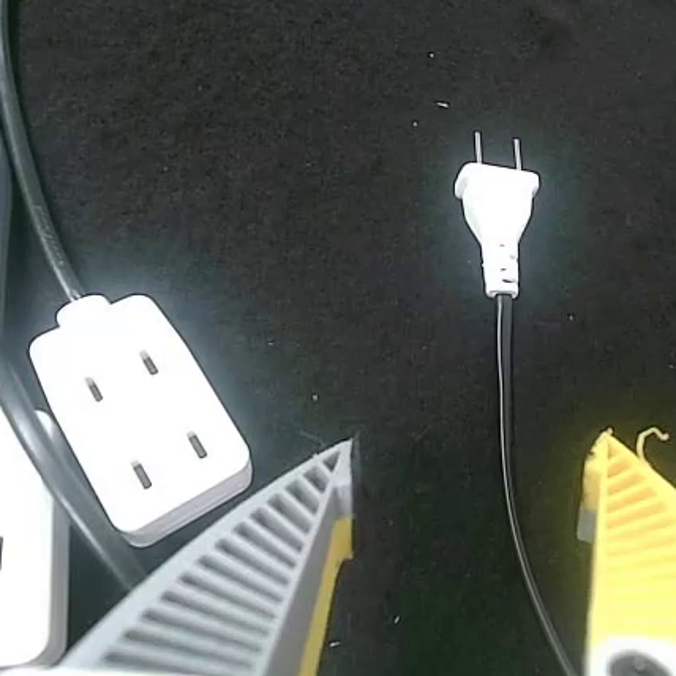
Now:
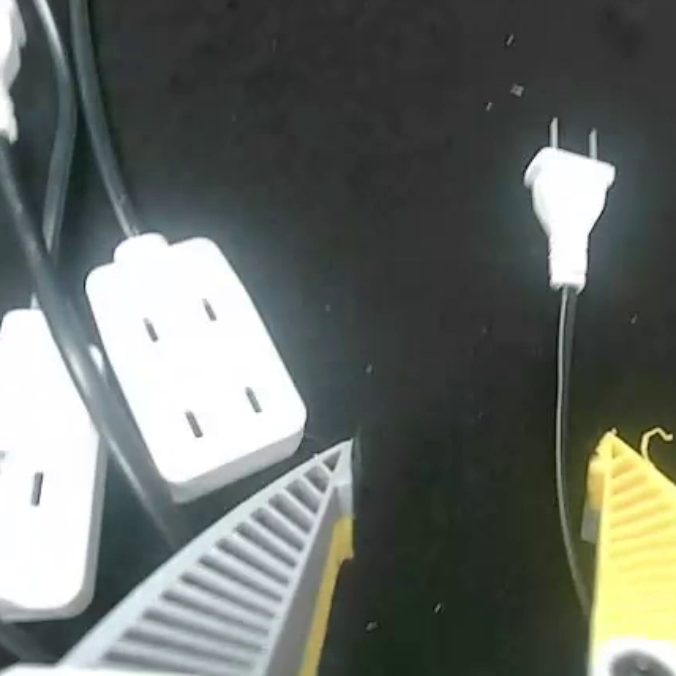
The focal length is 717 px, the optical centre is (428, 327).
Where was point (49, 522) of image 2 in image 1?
[11, 583]
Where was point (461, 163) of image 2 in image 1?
[392, 185]
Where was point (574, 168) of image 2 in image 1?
[498, 179]
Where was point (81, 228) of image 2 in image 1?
[24, 296]
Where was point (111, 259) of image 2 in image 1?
[54, 325]
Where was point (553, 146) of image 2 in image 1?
[478, 160]
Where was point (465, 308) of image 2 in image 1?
[404, 327]
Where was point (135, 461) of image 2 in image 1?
[87, 517]
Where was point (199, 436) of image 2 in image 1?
[148, 487]
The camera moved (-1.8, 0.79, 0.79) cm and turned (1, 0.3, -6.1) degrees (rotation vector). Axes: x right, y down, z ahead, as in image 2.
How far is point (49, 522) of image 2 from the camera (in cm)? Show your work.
Match in image 1: (11, 583)
Lens distortion: small
With the camera's turn undone = (11, 583) rotated by (-1, -0.3, 6.1) degrees = (-22, 551)
Disparity in x = -22 - 49 = -71 px
Pixels from centre = -22 - 428 = -450 px
Depth = (focal length × move right - pixels from centre × move ahead) / disparity = (717 × (-1.8) - (-450) × 0.79) / (-71) = (-1290.6 - (-355.5)) / (-71) = -935.1 / (-71) = 13.2 cm
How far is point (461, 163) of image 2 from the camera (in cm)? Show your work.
Match in image 1: (392, 185)
Lens distortion: small
With the camera's turn undone = (392, 185) rotated by (-1, -0.3, 6.1) degrees = (403, 195)
Disparity in x = 403 - 461 = -58 px
Pixels from centre = 403 - 428 = -25 px
Depth = (focal length × move right - pixels from centre × move ahead) / disparity = (717 × (-1.8) - (-25) × 0.79) / (-58) = (-1290.6 - (-19.75)) / (-58) = -1270.85 / (-58) = 21.9 cm
